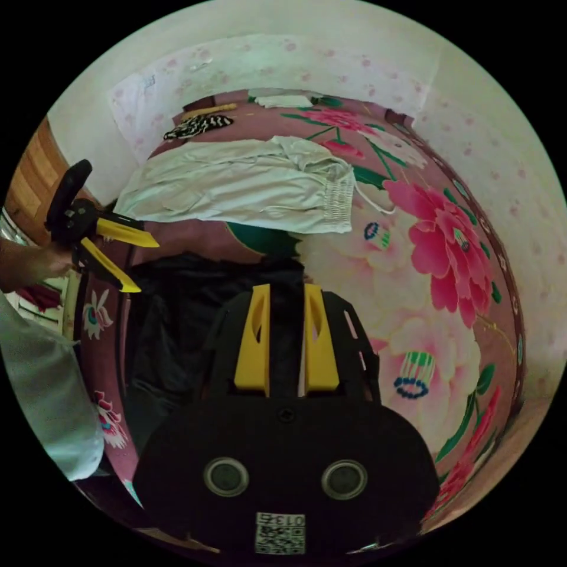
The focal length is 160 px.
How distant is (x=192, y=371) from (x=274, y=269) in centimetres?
21.8

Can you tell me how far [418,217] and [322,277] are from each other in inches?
16.83

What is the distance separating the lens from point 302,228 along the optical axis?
335 millimetres

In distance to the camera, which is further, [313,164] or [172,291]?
[313,164]

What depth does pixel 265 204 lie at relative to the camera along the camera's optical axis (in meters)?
0.349

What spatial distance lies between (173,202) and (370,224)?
0.507m

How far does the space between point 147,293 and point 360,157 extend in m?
0.805

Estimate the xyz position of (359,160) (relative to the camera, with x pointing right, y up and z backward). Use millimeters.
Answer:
(288, 482, -484)

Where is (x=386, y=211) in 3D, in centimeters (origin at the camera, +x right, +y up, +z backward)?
(29.1, 21.7, -39.0)

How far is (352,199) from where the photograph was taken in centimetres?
39.2

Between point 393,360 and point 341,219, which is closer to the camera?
point 393,360

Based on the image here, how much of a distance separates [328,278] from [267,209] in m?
0.201

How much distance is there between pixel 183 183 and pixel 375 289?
0.561 meters

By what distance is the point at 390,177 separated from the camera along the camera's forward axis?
1.527ft

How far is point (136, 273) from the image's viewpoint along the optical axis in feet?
0.830

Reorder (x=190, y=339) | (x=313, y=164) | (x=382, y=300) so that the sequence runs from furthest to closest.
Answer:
1. (x=313, y=164)
2. (x=382, y=300)
3. (x=190, y=339)

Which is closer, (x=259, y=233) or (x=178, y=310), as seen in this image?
(x=178, y=310)

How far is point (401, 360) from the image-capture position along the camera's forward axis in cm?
26.3

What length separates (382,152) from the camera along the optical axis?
1.801 feet

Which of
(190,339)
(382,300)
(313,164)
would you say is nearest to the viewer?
(190,339)

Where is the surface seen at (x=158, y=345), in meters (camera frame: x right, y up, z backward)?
(-0.212, -0.098, -0.220)

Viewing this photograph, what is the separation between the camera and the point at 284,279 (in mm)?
280

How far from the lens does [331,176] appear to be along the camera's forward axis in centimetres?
38.2
